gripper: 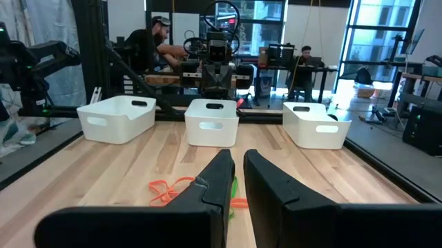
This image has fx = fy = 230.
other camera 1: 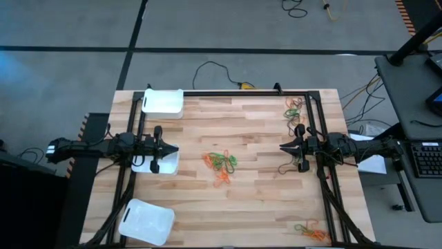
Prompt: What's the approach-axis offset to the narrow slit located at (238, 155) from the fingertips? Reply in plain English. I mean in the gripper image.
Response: Counting only the direction the gripper points, the narrow slit located at (238, 155) is ahead of the jaw tips by 0.386 m.

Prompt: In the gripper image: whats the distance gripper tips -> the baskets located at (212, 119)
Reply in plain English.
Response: Distance from the claw tips to the baskets located at (212, 119) is estimated at 0.434 m.

